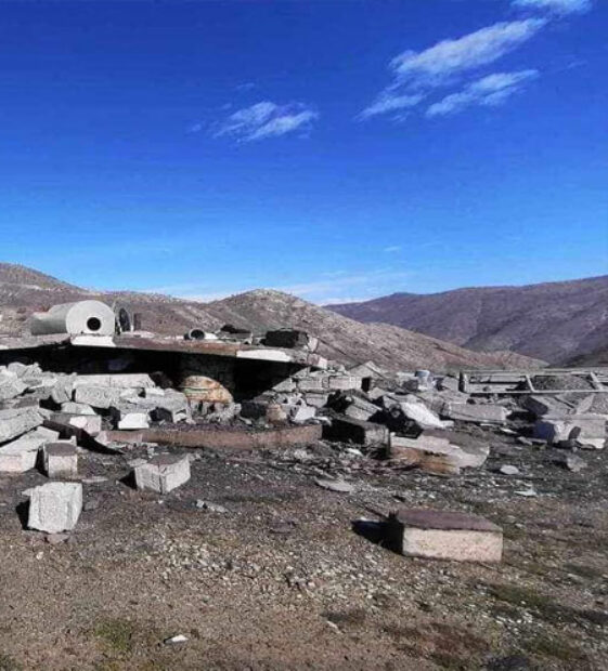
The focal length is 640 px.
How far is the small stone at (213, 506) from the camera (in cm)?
544.9
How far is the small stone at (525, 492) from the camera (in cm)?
682.8
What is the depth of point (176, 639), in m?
3.23
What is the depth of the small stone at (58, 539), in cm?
453.1
